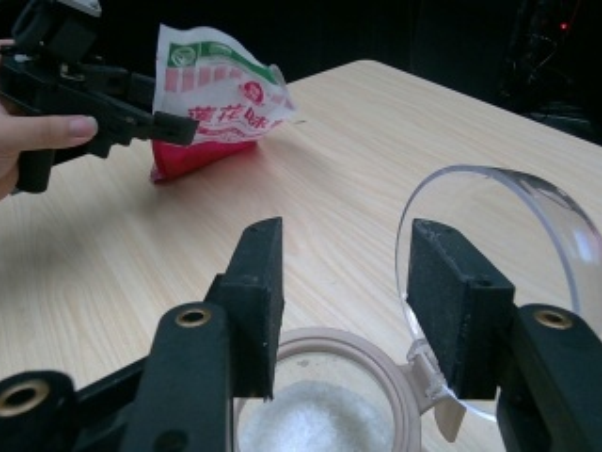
The camera's distance to the spot at 251,353 comes out to 8cm.
The spot at 251,355 appears at a camera distance of 8cm.
Subtracting the depth of the white grainy powder seen at 313,422 from that of the spot at 177,48 gives 13cm.
